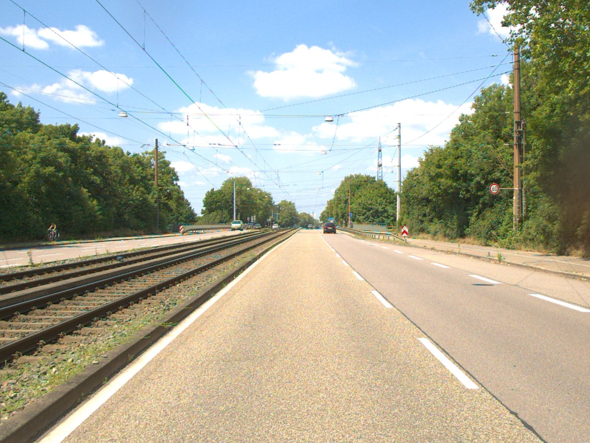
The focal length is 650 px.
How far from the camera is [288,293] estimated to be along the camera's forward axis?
47.0ft

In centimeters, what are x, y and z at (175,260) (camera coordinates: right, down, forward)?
(-477, 149, 2619)

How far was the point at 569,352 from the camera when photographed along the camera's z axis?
798 centimetres

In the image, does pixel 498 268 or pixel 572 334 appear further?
pixel 498 268

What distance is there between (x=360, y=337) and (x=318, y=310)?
2.62m

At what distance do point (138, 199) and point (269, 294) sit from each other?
215ft

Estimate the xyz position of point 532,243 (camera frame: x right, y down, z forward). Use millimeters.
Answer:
(12594, 1095, 34258)

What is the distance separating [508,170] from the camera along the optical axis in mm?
39078

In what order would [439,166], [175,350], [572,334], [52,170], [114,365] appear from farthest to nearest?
[52,170] > [439,166] > [572,334] > [175,350] > [114,365]

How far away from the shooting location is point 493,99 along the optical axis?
145 feet

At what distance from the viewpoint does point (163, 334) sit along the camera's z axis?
8.83 metres

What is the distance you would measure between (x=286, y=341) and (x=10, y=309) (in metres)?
4.96

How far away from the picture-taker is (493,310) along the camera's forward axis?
38.9 feet

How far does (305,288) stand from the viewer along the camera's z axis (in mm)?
15310

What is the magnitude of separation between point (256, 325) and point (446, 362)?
3.26 m

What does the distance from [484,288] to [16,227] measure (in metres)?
46.5

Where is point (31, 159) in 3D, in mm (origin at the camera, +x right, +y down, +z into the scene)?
(-23025, -5159, 57870)

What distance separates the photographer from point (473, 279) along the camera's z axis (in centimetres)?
1864

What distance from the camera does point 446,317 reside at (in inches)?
423

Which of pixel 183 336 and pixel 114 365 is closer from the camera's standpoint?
pixel 114 365

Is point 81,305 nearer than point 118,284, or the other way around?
point 81,305

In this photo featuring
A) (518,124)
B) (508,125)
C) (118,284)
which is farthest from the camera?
(508,125)

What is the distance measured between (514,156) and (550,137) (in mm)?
7498
